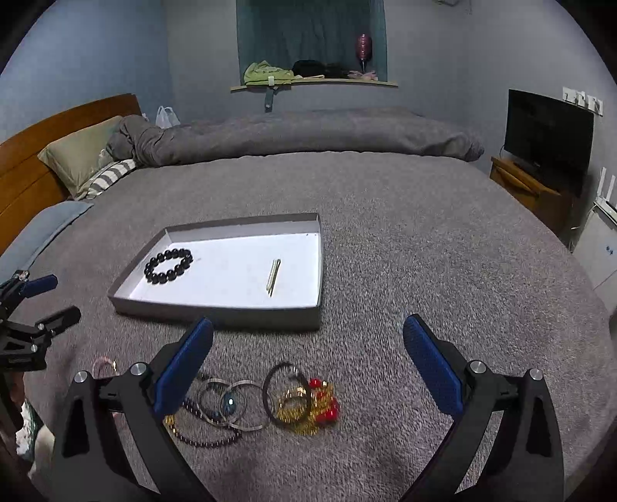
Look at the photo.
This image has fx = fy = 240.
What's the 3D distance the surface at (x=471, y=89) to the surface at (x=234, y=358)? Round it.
around 2.65 m
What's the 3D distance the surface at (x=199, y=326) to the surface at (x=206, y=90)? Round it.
around 2.59 m
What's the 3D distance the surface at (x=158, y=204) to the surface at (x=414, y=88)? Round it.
around 2.34 m
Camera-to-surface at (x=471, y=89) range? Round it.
around 1.43 m
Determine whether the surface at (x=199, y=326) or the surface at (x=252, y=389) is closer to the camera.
the surface at (x=199, y=326)
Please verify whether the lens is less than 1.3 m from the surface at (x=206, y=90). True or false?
false
